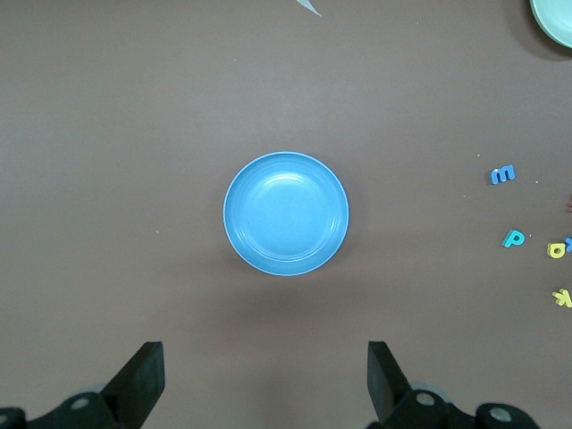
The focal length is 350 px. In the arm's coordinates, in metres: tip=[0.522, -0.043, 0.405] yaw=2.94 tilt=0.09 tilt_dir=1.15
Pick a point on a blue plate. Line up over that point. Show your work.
Blue plate: at (287, 210)
Spot straight below the gripper: (287, 214)
Offset right in the image ≈ 0.001 m
Offset up in the image ≈ 0.006 m
Image right, in the arm's axes = (cos(yaw), sin(yaw)) = (cos(2.94), sin(2.94)) = (-0.980, 0.200)
Image up, in the arm's axes = (-sin(yaw), cos(yaw)) = (-0.200, -0.980)
Move = offset right × image right + offset up × image up = 0.001 × (-0.980, 0.200) + 0.006 × (-0.200, -0.980) = (-0.002, -0.006) m
Goal = tip + move = (0.522, -0.043) + (-0.002, -0.006) = (0.520, -0.049) m
Distance to move = √((-0.002)² + (-0.006)²) = 0.006 m
Lined up before the move (within 0.02 m)? 0.006 < 0.02, so yes
